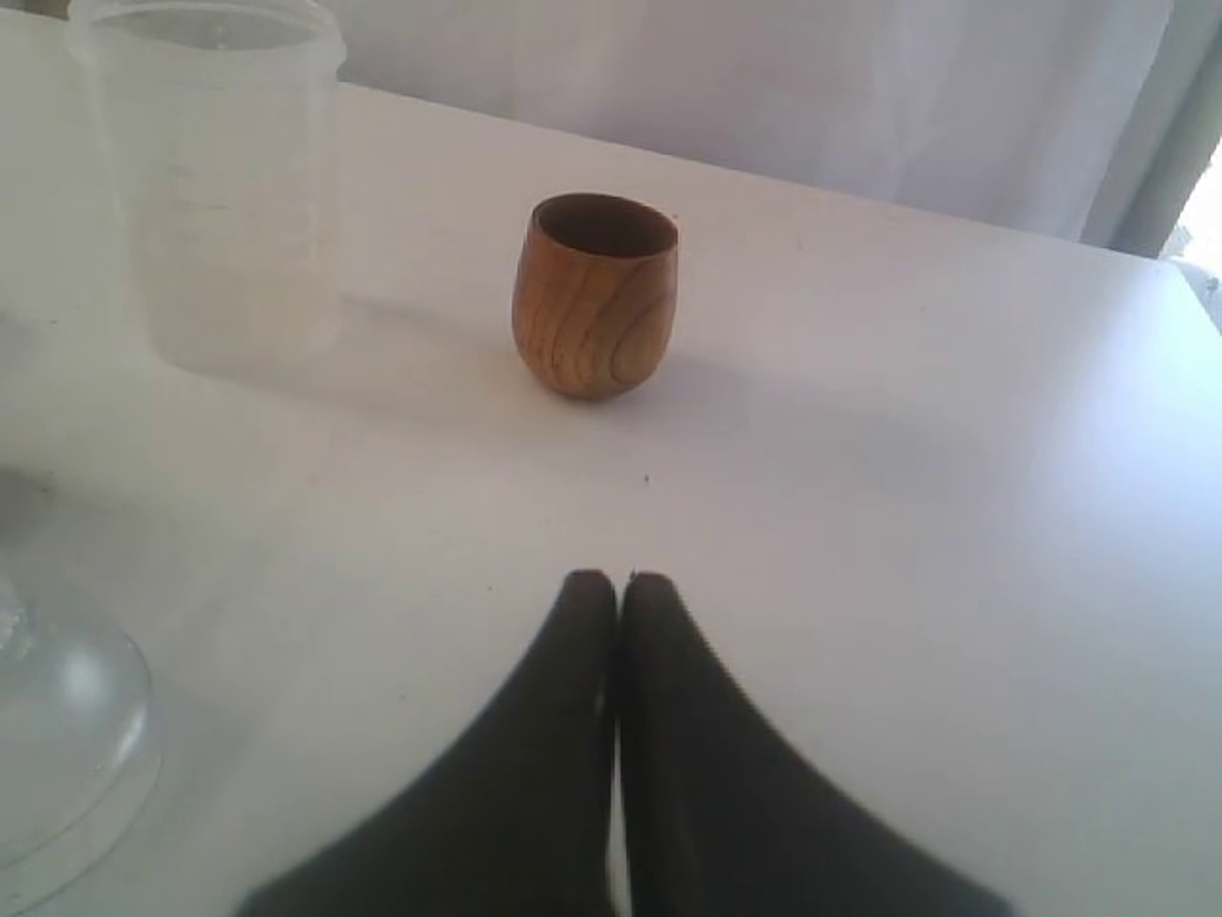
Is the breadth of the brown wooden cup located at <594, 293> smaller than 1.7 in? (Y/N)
N.
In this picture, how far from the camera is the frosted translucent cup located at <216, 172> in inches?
14.4
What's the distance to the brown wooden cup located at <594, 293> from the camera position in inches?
15.6
